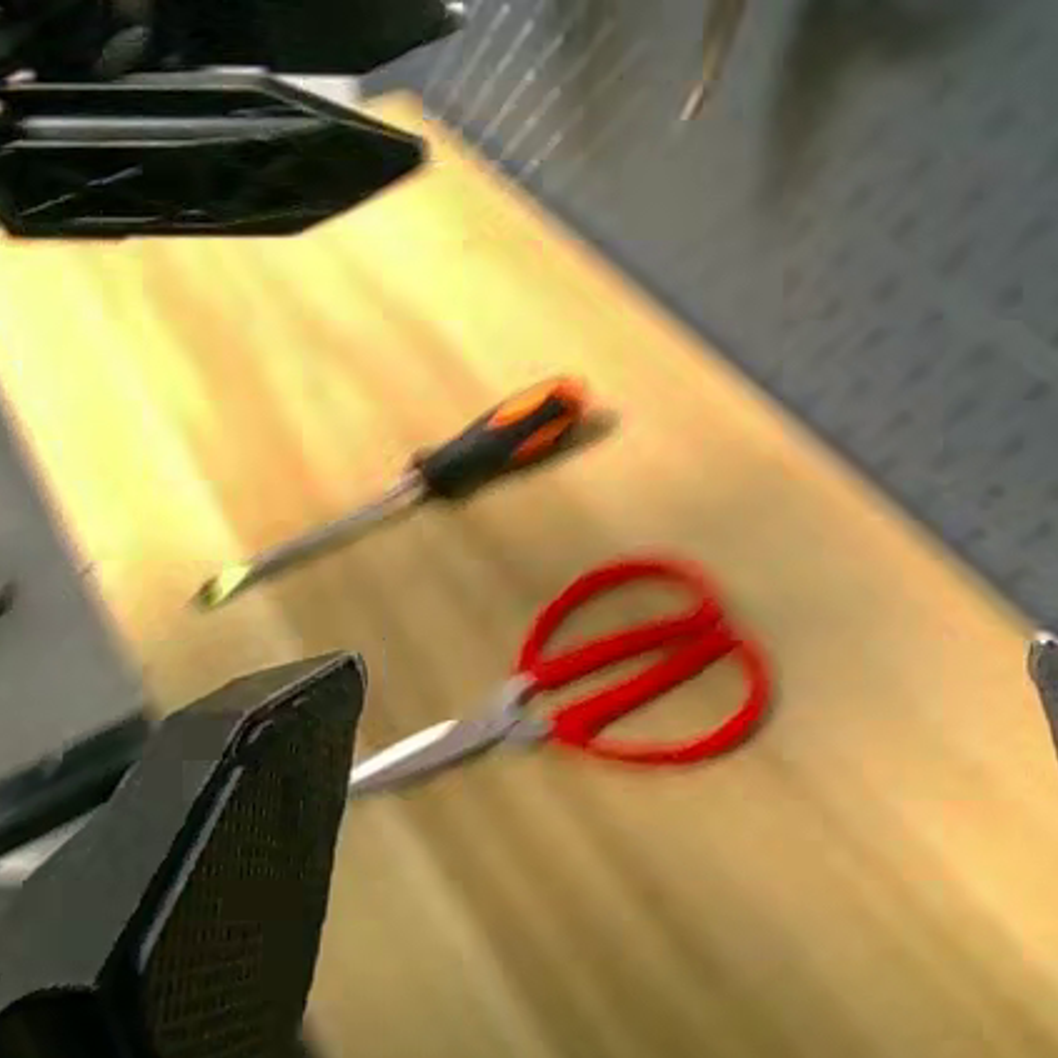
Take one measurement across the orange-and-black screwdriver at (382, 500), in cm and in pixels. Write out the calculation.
True span ≈ 19.1 cm
Endpoints: (199, 592), (586, 399)
Apparent span = √((586 - 199)² + (592 - 399)²) = 432 px
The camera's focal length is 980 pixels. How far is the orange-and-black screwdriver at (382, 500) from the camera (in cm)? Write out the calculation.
Distance = focal length × true span / apparent span = 980 × 19.1 / 432 = 43.3 cm
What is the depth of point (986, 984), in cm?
30.4
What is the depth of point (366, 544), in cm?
41.7
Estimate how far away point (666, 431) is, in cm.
45.7
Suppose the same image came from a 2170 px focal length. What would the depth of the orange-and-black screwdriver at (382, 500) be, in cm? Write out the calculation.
Distance = focal length × true span / apparent span = 2170 × 19.1 / 432 = 95.9 cm
